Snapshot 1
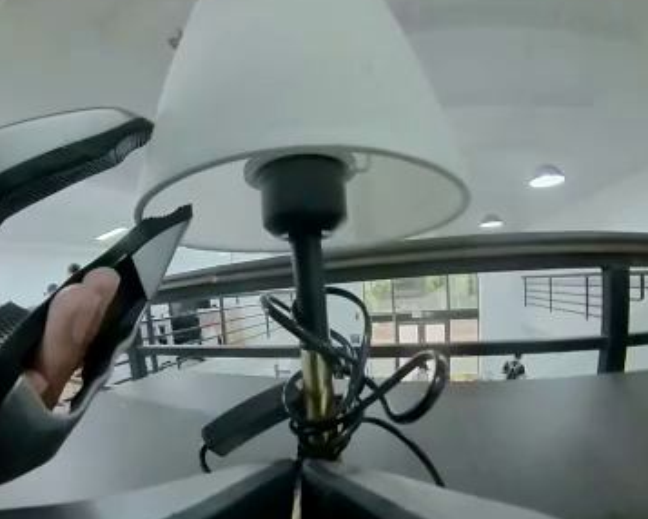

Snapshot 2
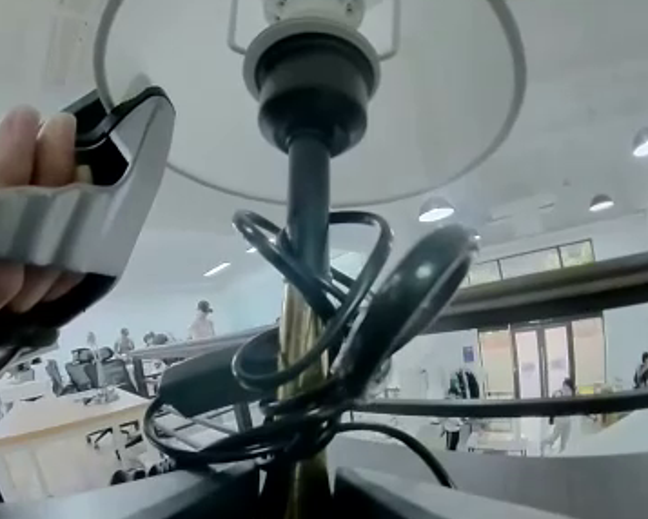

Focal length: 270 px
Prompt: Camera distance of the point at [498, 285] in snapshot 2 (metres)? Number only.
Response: 0.442

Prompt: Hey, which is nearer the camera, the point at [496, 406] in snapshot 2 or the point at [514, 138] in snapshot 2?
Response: point at [496, 406] in snapshot 2

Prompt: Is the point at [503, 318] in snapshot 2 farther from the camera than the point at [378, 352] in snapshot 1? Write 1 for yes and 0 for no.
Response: 0

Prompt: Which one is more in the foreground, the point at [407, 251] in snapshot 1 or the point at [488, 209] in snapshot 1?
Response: point at [407, 251] in snapshot 1

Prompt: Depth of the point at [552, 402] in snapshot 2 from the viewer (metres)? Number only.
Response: 0.375

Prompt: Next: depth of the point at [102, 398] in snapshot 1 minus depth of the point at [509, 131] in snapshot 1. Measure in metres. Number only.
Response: -3.399

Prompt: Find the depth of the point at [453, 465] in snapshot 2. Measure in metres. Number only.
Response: 0.331

